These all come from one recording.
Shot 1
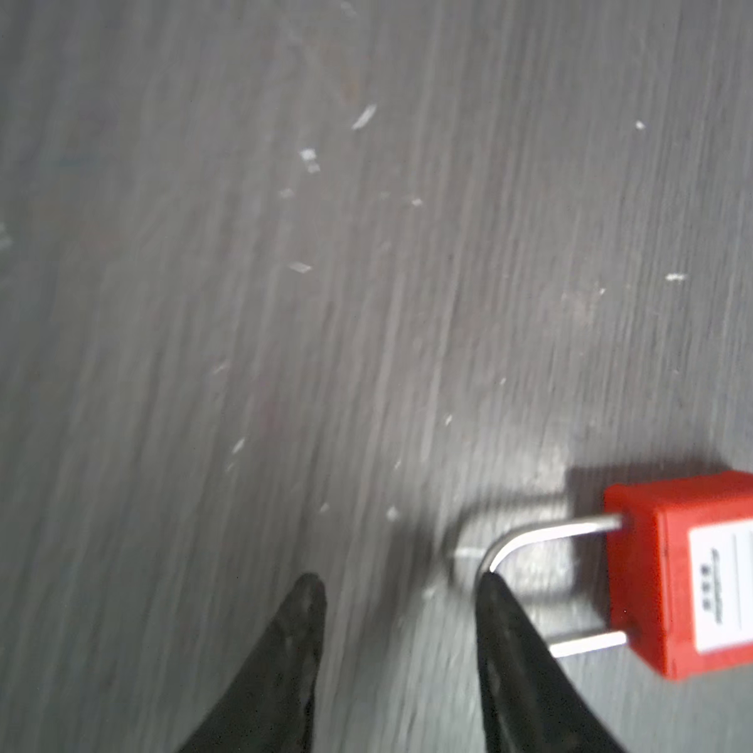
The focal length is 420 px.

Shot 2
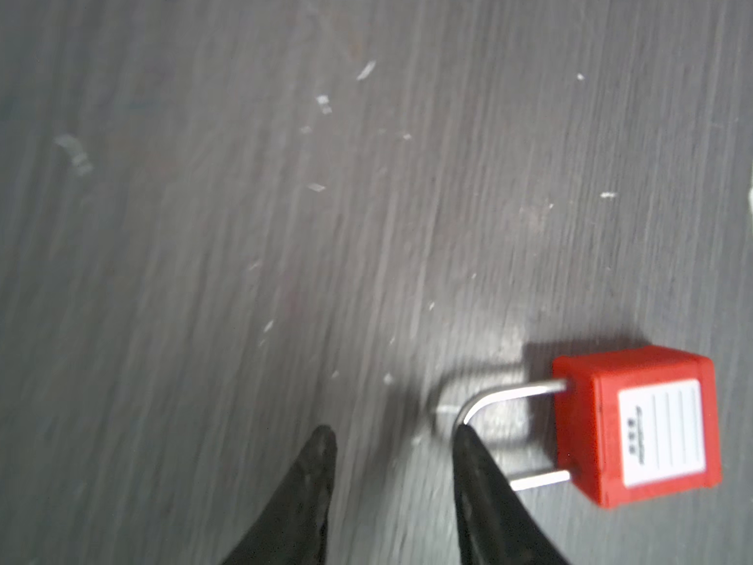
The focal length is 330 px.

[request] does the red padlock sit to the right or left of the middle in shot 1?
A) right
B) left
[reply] A
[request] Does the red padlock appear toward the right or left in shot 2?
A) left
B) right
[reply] B
